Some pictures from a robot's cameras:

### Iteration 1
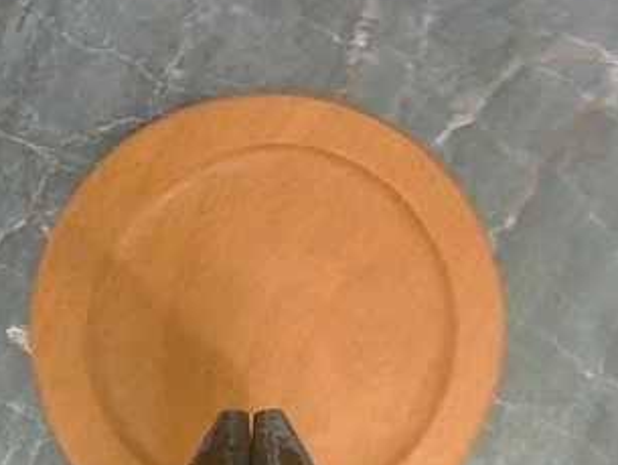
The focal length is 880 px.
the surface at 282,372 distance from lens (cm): 16.6

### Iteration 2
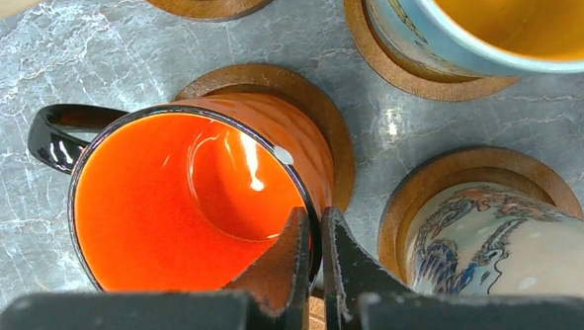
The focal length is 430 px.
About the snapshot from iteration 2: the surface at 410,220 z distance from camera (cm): 22.3
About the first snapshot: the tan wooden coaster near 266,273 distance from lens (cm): 16.6
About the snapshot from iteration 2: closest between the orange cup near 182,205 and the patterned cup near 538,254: patterned cup
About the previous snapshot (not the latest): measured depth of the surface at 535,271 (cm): 18.0
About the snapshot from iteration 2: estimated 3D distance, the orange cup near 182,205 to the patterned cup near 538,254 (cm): 14.5
